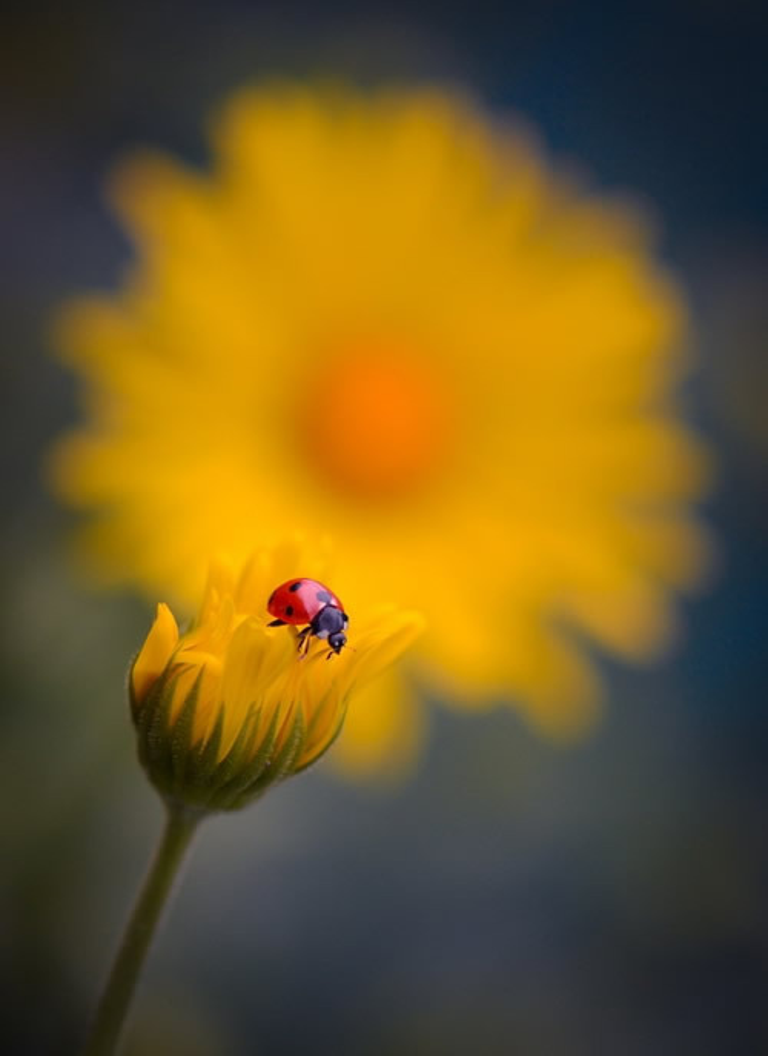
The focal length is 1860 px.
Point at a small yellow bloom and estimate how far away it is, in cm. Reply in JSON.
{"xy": [246, 690], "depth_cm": 14.0}
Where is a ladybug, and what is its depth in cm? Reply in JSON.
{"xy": [309, 612], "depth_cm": 14.1}
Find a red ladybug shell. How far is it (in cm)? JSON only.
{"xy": [300, 600], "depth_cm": 14.0}
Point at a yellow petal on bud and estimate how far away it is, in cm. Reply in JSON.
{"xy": [154, 652], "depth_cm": 13.9}
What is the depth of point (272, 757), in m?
0.142
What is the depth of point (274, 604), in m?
0.140
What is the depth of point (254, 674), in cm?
13.9
